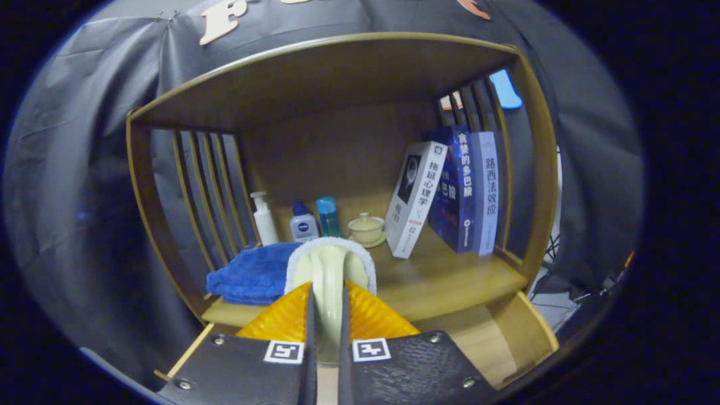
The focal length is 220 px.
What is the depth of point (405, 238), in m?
0.388
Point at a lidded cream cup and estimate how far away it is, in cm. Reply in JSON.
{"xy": [367, 228], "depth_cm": 45.0}
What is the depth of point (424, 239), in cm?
46.4
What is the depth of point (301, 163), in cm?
54.6
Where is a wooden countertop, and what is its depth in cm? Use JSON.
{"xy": [451, 280], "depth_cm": 29.2}
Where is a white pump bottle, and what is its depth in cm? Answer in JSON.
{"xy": [263, 216], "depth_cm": 49.7}
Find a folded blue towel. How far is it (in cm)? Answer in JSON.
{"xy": [251, 274], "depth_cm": 31.4}
